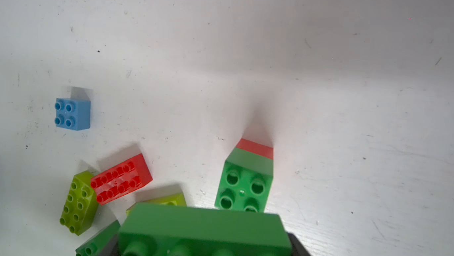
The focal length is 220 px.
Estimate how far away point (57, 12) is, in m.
0.27
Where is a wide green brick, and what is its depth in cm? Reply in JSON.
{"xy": [87, 251], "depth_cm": 23.7}
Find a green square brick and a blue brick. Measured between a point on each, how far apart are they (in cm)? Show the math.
Green square brick: at (248, 169), depth ≈ 14.2 cm
Blue brick: at (72, 111), depth ≈ 25.2 cm
Offset in the image plane ≈ 18.2 cm
Depth offset = 25.2 − 14.2 = 11.0 cm
Straight-line distance = √(offset in the image plane² + depth offset²) = √(18.2² + 11.0²) = 21.3 cm
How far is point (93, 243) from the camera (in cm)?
23.8
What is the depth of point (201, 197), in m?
0.24
